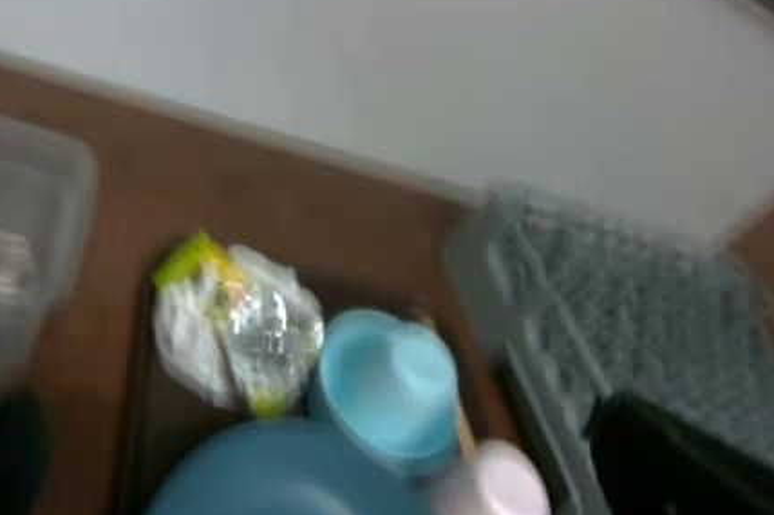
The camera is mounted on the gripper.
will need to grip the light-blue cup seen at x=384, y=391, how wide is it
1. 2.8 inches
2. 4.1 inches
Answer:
2.
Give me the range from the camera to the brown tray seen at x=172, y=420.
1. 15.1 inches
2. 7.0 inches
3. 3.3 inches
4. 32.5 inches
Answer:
1.
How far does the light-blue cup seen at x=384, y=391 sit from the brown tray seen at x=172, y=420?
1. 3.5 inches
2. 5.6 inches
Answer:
2.
